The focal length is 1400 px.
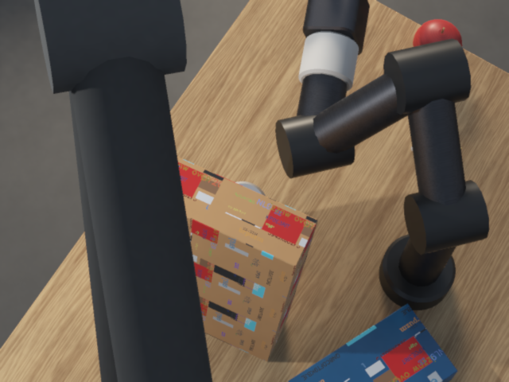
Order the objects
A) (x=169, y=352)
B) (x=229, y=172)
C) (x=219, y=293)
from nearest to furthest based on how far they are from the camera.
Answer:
(x=169, y=352), (x=219, y=293), (x=229, y=172)

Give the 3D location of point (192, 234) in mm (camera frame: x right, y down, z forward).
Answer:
(-58, 41, 1323)

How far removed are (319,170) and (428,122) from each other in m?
0.147

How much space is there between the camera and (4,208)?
7.642 feet

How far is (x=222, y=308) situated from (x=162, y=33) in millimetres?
692

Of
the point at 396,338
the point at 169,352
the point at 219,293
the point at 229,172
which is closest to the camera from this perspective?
the point at 169,352

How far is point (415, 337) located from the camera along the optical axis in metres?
1.539

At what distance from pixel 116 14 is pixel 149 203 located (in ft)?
0.363

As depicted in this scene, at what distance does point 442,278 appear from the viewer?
1.572 m

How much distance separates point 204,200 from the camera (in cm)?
130.1

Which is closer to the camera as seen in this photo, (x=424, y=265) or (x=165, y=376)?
(x=165, y=376)

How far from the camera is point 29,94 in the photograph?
2.420 m

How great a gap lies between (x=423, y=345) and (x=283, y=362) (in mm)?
156

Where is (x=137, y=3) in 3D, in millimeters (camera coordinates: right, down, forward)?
(-67, -108, 802)

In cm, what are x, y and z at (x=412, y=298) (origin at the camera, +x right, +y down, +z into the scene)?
(17.7, 12.0, 156.1)

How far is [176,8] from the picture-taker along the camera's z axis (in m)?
0.805

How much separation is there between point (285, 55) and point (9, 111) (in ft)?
2.721

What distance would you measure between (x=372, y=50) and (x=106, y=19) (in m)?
0.959

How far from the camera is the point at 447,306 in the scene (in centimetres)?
159.7

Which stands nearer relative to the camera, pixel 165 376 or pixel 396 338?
pixel 165 376

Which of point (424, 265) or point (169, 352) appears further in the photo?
point (424, 265)

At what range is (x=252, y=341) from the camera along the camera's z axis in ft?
4.970

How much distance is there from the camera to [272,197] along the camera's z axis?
64.34 inches
